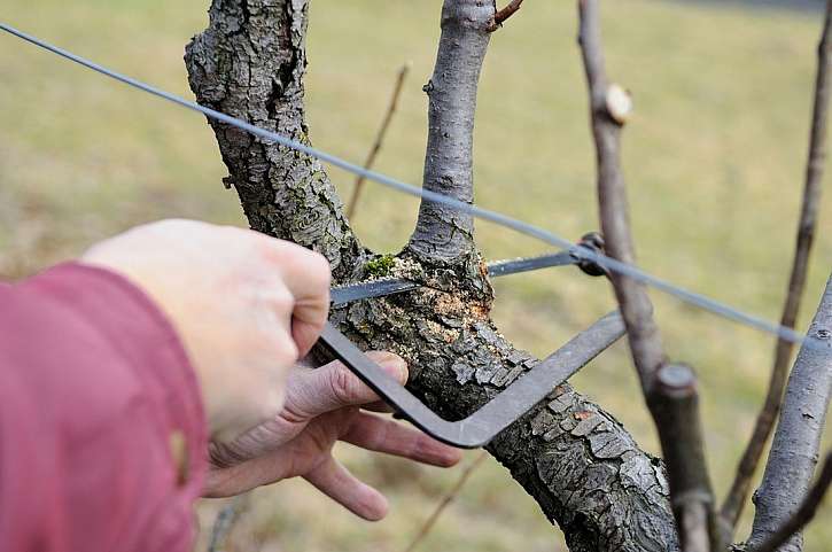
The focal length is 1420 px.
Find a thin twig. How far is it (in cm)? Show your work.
Location: (379, 138)
Opposite edges: (348, 217), (409, 62)
Span in pixels = √((409 − 348)² + (217 − 62)²) = 167 px
Actual span ≈ 14.1 cm
Distance = focal length × actual span / span in pixels = 1420 × 14.1 / 167 = 119.9 cm
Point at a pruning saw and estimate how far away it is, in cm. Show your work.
Location: (503, 401)
Opposite edges: (351, 371), (622, 334)
Span in pixels = √((622 − 351)² + (371 − 334)²) = 274 px
Actual span ≈ 16.1 cm
Distance = focal length × actual span / span in pixels = 1420 × 16.1 / 274 = 83.4 cm
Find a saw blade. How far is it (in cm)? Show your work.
Location: (410, 285)
Opposite edges: (329, 296), (577, 257)
Span in pixels = √((577 − 329)² + (296 − 257)²) = 251 px
Actual span ≈ 16.1 cm
Distance = focal length × actual span / span in pixels = 1420 × 16.1 / 251 = 91.1 cm
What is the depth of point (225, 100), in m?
0.844
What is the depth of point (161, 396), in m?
0.617
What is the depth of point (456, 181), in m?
0.928
